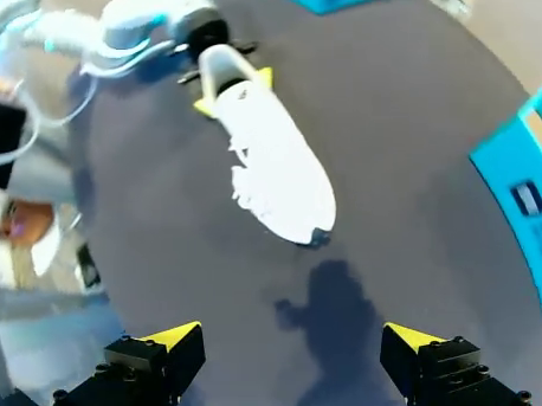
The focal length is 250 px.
From the viewpoint of this photo, the surface at (x=134, y=245) is 38 cm away.
The surface at (x=134, y=346) has a depth from the camera of 7 cm.
Between the surface at (x=269, y=45) and the surface at (x=256, y=225), the lens is nearest to the surface at (x=256, y=225).
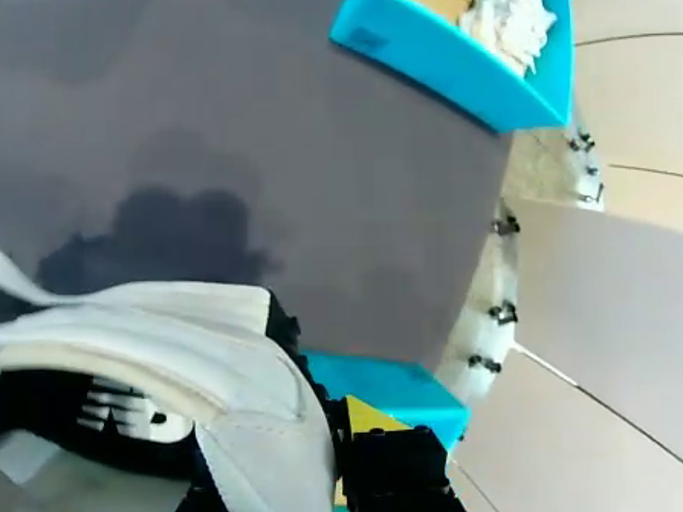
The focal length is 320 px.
From the viewpoint of this photo, the surface at (x=245, y=84) is 32 cm away.
The surface at (x=356, y=220) has a depth from the camera of 41 cm.
Between the surface at (x=437, y=376) and the surface at (x=388, y=359), the lens is nearest to the surface at (x=388, y=359).
